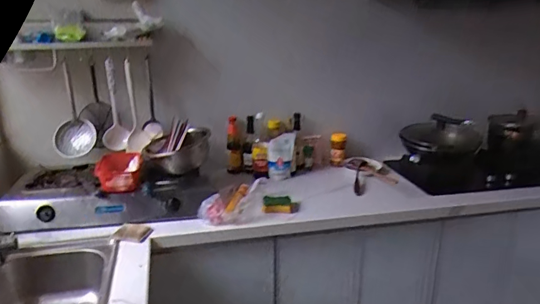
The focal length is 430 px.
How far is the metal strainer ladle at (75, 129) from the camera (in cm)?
172.2
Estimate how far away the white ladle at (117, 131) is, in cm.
171.6
